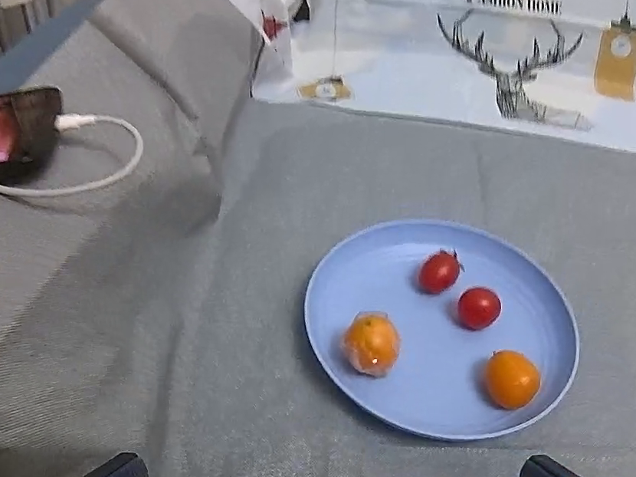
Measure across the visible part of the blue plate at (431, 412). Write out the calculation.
True span ≈ 19.4 cm
Edges: (306, 290), (575, 371)
Span in pixels = sqrt((575 - 306)^2 + (371 - 290)^2) = 281 px
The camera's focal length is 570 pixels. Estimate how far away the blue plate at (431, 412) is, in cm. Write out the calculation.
Distance from the camera = focal length * true span / span in pixels = 570 * 19.4 / 281 = 39.4 cm
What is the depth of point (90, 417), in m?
0.26
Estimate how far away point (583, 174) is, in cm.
55.1
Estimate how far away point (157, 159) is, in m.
0.34
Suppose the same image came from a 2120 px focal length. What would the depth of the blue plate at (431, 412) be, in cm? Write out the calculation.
Distance from the camera = focal length * true span / span in pixels = 2120 * 19.4 / 281 = 146.4 cm
